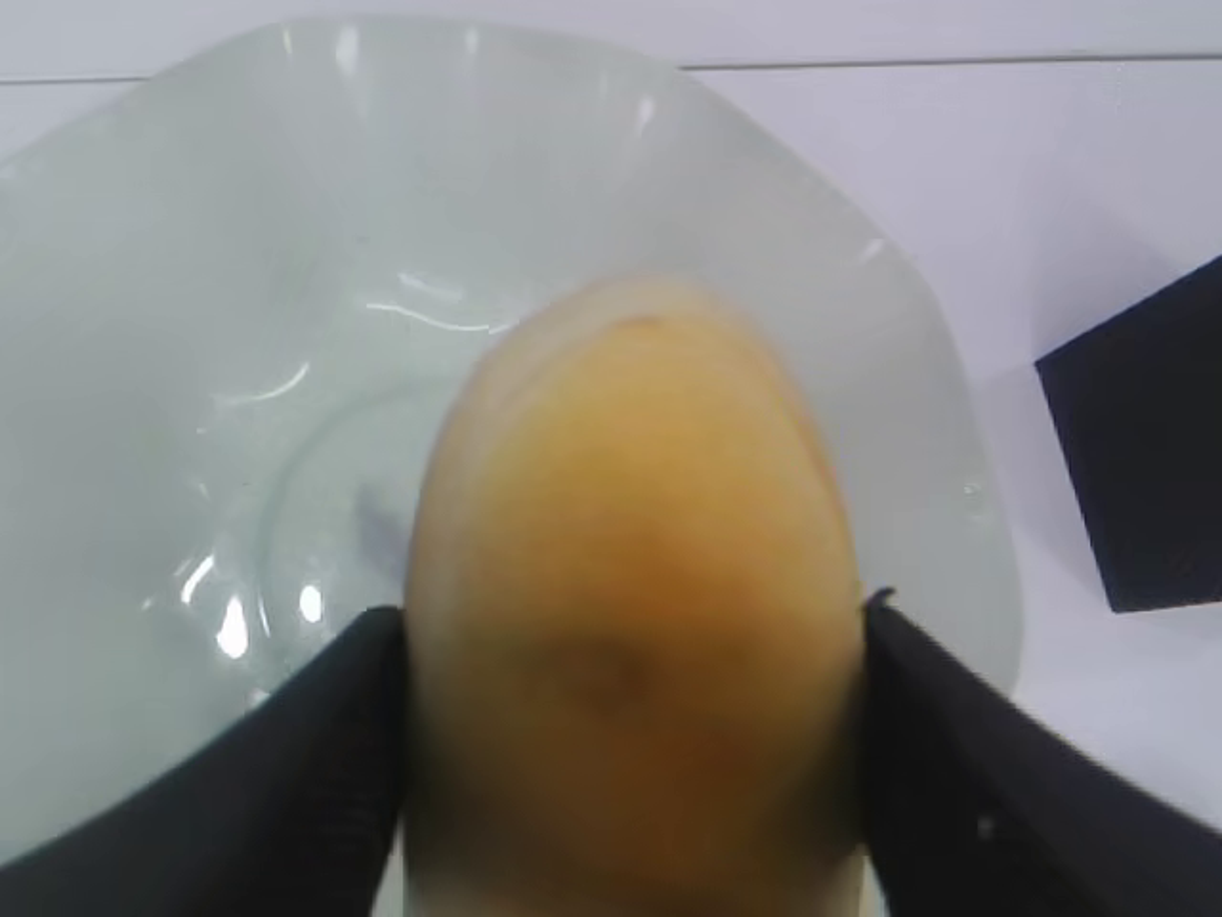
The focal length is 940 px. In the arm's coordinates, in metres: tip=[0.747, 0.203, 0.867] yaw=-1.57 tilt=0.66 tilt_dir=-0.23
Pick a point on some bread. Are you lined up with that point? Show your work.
Bread: at (629, 574)
Where the gripper would land if lowered vertically: (629, 674)
Gap right in the image ~ -0.005 m
Gap up in the image ~ 0.010 m
Image right, in the arm's axes = (cos(yaw), sin(yaw)) = (cos(-1.57), sin(-1.57)) = (0.001, -1.000)
Image up, in the arm's axes = (-sin(yaw), cos(yaw)) = (1.000, 0.001)
Move = gap right * image right + gap up * image up = -0.005 * (0.001, -1.000) + 0.010 * (1.000, 0.001) = (0.010, 0.005) m
Target = tip + move = (0.747, 0.203) + (0.010, 0.005) = (0.757, 0.208) m
Length of the move = sqrt(0.010**2 + 0.005**2) = 0.011 m
Lined up (within 0.02 m)? 0.011 < 0.02, so yes
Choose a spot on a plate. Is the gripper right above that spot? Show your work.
Plate: at (802, 249)
Where the gripper would land if lowered vertically: (629, 674)
Gap right in the image ~ 0.051 m
Gap up in the image ~ 0.093 m
Image right, in the arm's axes = (cos(yaw), sin(yaw)) = (cos(-1.57), sin(-1.57)) = (0.001, -1.000)
Image up, in the arm's axes = (-sin(yaw), cos(yaw)) = (1.000, 0.001)
Move = gap right * image right + gap up * image up = 0.051 * (0.001, -1.000) + 0.093 * (1.000, 0.001) = (0.093, -0.051) m
Target = tip + move = (0.747, 0.203) + (0.093, -0.051) = (0.840, 0.152) m
Length of the move = sqrt(0.093**2 + (-0.051)**2) = 0.106 m
Lined up (within 0.02 m)? 0.106 >= 0.02, so no
